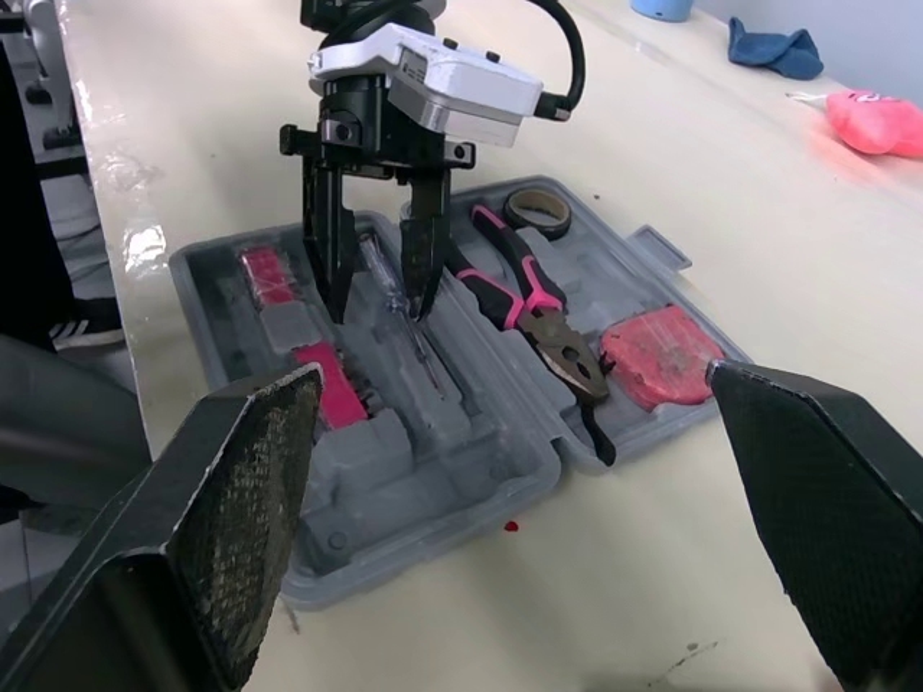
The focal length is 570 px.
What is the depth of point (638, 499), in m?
0.245
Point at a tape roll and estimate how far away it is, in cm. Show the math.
Position in the image: (542, 209)
Edge pixels: (505, 200), (571, 223)
Apparent size = √((571 − 505)² + (223 − 200)²) = 70 px
Actual size ≈ 4.3 cm
Distance from the camera = focal length × actual size / apparent size = 570 × 4.3 / 70 = 35.0 cm
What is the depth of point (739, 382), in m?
0.092
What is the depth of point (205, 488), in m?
0.061
